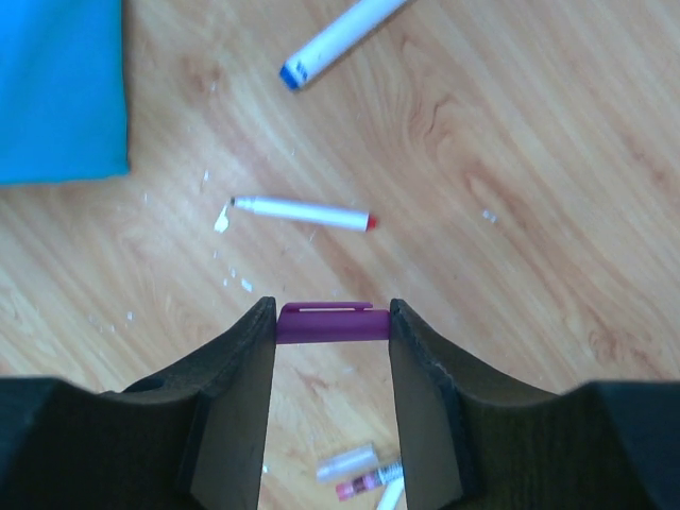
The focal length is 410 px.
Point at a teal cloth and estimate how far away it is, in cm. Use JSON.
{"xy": [62, 95], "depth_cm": 21.6}
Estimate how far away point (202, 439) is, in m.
0.066
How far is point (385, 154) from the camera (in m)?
0.241
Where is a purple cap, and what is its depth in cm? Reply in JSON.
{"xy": [305, 323], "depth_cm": 14.2}
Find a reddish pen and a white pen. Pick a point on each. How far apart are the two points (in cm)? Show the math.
Reddish pen: at (384, 475), depth ≈ 25.2 cm
White pen: at (315, 213), depth ≈ 24.1 cm
Gap in the image plane ≈ 16.5 cm
Depth gap = 25.2 - 24.1 = 1.1 cm
Straight-line distance = √(gap in the image plane² + depth gap²) = √(16.5² + 1.1²) = 16.5 cm
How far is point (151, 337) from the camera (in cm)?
26.3
